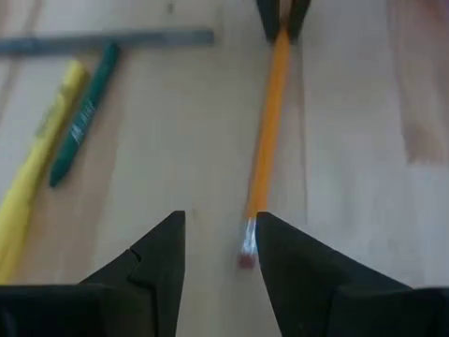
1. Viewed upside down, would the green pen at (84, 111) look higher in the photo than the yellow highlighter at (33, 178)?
no
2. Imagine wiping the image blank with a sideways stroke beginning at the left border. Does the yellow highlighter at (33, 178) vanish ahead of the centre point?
yes
